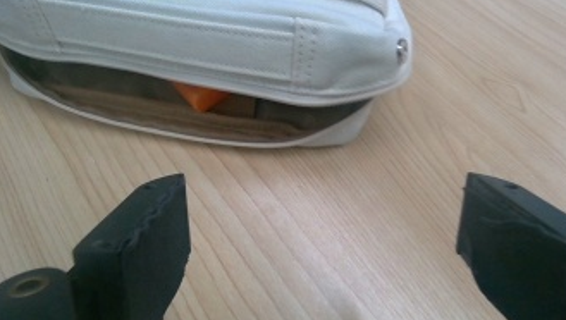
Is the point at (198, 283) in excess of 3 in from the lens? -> yes
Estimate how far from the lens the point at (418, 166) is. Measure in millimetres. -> approx. 196 mm
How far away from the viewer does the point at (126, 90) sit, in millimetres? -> approx. 210 mm
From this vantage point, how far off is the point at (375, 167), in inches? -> approx. 7.7 in
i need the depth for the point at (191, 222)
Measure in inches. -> approx. 7.0 in
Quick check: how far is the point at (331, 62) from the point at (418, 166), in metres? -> approx. 0.077 m
